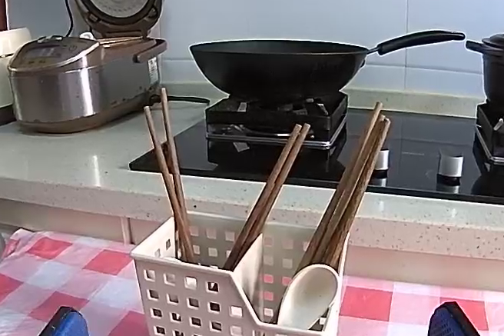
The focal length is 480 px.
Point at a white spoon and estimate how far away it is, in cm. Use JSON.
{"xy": [314, 288], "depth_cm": 34.4}
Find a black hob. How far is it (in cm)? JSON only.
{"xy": [416, 142], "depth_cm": 77.3}
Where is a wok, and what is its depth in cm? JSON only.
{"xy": [276, 73], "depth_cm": 70.4}
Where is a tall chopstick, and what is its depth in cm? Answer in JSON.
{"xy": [280, 174], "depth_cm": 38.5}
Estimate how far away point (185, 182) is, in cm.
63.1
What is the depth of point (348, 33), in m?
1.03
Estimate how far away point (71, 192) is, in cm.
64.2
